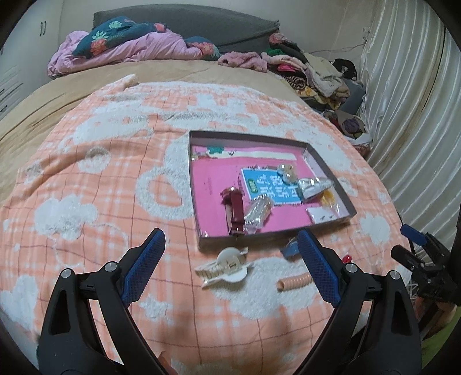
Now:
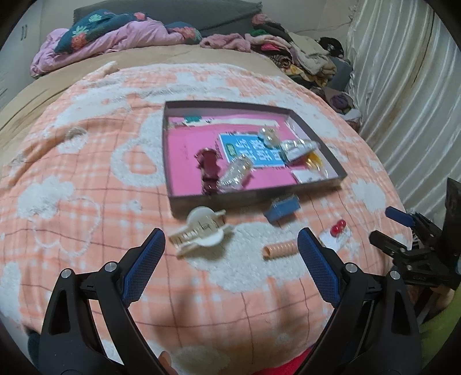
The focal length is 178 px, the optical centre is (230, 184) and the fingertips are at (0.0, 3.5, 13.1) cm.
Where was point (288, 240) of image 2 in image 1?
[299, 274]
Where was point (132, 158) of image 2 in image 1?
[157, 188]
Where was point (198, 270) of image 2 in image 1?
[220, 299]
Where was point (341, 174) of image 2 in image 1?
[351, 212]
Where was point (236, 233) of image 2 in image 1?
[255, 267]
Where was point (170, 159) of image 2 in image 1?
[195, 192]
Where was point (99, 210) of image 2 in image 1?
[127, 239]
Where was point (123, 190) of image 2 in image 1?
[149, 221]
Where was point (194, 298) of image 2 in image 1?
[215, 323]
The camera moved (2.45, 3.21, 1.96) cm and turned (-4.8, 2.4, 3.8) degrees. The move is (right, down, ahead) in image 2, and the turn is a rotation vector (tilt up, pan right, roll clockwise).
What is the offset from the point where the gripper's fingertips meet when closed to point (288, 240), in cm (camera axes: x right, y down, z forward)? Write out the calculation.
Same point in image 1: (299, 274)
Lens distortion: too large to triangulate
Depth ≈ 22.1 cm
Right of the camera ≈ 7.8 cm
Down from the camera ≈ 7.6 cm
From the fingertips = (right, down, depth) − fingertips = (7.8, 7.6, 22.1) − (0.0, 3.5, 13.1) = (7.8, 4.1, 9.0) cm
Would closing now pinch that exact spot? no
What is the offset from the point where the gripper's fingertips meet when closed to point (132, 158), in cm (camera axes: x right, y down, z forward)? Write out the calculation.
Same point in image 1: (157, 188)
Lens distortion: too large to triangulate
Depth ≈ 24.2 cm
Right of the camera ≈ -15.0 cm
Down from the camera ≈ -3.9 cm
From the fingertips = (right, down, depth) − fingertips = (-15.0, -3.9, 24.2) − (0.0, 3.5, 13.1) = (-15.0, -7.4, 11.1) cm
Would closing now pinch that exact spot? no
